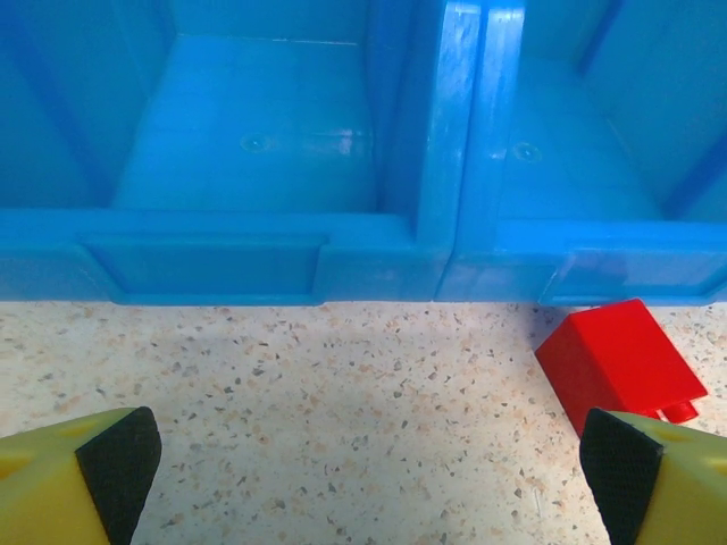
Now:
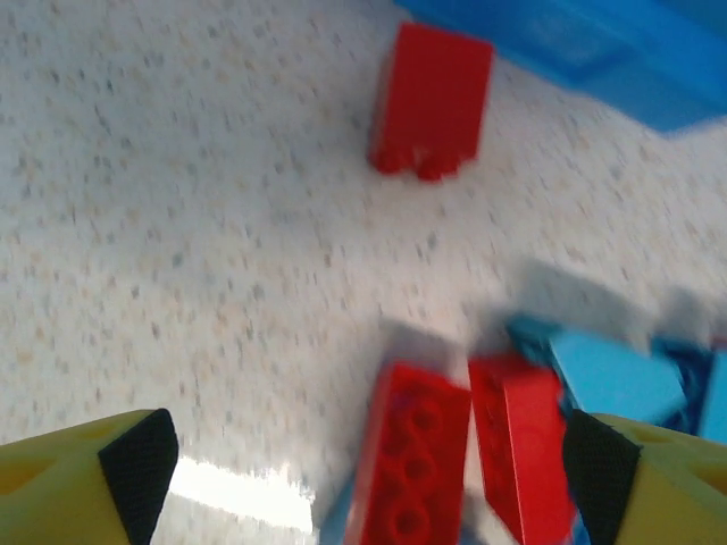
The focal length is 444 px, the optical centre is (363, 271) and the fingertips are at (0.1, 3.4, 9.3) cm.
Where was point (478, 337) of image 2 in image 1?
out of view
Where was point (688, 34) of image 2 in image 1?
out of view
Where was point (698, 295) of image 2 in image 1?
out of view
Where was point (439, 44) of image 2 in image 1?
[607, 318]
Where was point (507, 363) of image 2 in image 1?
out of view
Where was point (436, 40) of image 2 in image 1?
[602, 315]
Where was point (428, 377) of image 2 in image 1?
out of view
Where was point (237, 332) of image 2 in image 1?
out of view
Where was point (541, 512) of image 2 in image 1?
out of view
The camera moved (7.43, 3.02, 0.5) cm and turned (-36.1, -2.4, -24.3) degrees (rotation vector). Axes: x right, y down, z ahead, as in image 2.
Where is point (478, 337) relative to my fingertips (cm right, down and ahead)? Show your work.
Match in image 1: out of view, so can't triangulate
Depth ≈ 17.9 cm
Right of the camera = (x - centre x) * depth / focal length = (478 - 363) * 17.9 / 444 = 4.6 cm
Down from the camera = (y - centre y) * depth / focal length = (337 - 271) * 17.9 / 444 = 2.7 cm
Offset = (right, down, depth) - fingertips = (4.6, 2.7, 17.9) - (0.1, 3.4, 9.3) = (4.5, -0.7, 8.6) cm
If I closed now, would that point be between the fingertips? no
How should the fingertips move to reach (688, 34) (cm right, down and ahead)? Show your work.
Match in image 1: out of view, so can't triangulate
Depth ≈ 12.3 cm
Right of the camera ≈ 9.1 cm
Down from the camera ≈ -6.7 cm
Offset = (right, down, depth) - fingertips = (9.1, -6.7, 12.3) - (0.1, 3.4, 9.3) = (9.0, -10.1, 3.0) cm
If I closed now, would that point be between the fingertips? no
